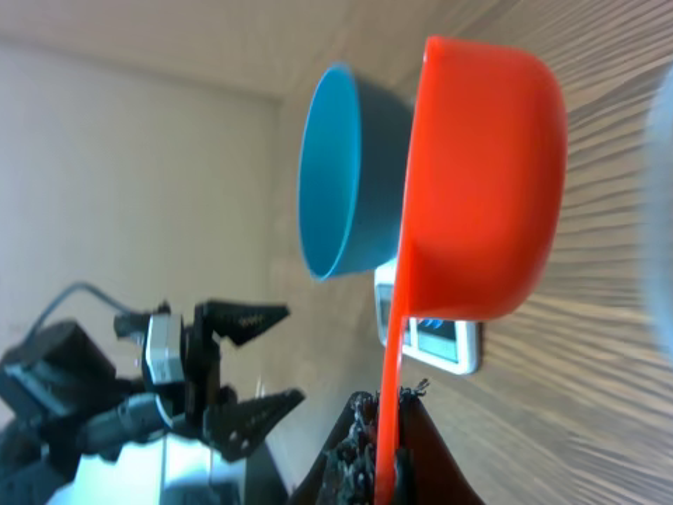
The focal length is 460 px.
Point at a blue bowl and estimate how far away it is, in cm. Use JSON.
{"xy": [348, 253], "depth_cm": 31.3}
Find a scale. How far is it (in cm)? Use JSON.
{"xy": [438, 341], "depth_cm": 35.6}
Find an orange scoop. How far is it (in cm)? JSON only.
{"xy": [485, 173], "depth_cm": 9.1}
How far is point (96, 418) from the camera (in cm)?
39.2
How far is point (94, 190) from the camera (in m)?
0.903
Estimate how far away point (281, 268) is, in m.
0.987
